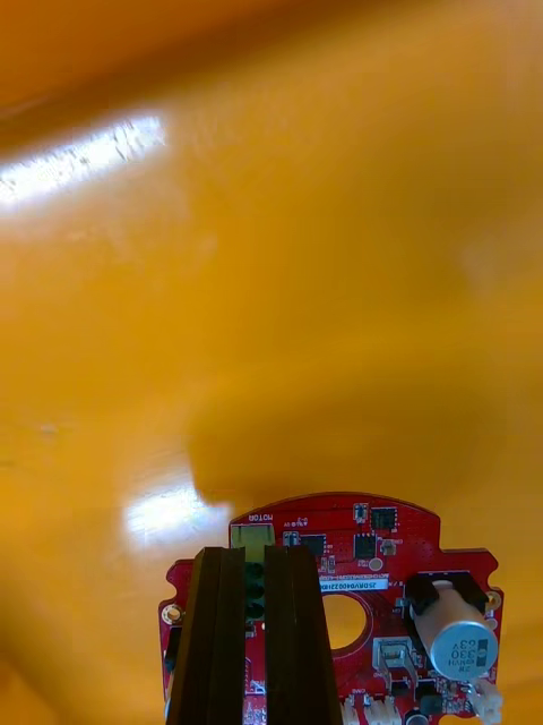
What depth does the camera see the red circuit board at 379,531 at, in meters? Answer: 0.122 meters
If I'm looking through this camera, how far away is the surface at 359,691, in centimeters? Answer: 12.6 centimeters
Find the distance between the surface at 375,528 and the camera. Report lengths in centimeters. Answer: 12.2 centimeters
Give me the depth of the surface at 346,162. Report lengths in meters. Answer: 0.106 meters
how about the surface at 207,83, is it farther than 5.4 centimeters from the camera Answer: yes
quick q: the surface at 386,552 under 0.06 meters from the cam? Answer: no
